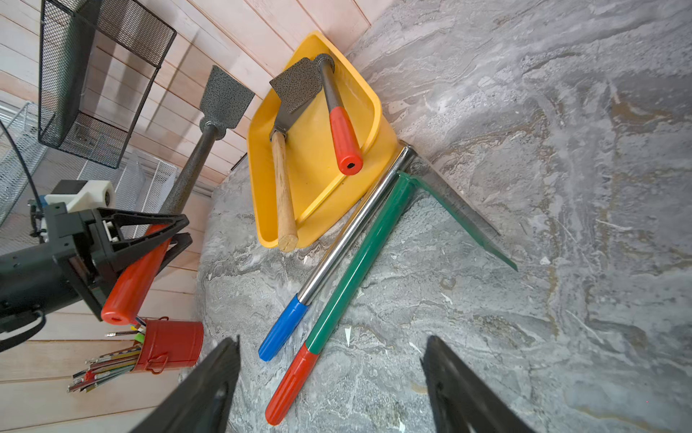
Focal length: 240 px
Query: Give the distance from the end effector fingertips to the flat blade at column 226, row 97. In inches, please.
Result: 17.7
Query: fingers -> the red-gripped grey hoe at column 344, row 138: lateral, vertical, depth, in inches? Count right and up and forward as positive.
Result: 0.4, 1.6, 7.7
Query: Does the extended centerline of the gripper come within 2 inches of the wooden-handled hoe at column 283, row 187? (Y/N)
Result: N
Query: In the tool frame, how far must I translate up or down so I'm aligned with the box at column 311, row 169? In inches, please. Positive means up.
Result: -1.7
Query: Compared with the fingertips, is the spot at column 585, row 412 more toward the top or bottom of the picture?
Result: bottom
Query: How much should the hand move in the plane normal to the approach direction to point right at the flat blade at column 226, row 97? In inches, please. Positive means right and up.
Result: -7.5, 2.6
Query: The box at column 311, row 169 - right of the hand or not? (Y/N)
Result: N
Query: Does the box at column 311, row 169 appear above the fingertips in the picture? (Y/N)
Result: Y
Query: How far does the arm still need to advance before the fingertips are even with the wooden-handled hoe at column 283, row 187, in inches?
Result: 10.8
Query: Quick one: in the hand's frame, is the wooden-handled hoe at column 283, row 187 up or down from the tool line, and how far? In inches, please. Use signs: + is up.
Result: -1.6
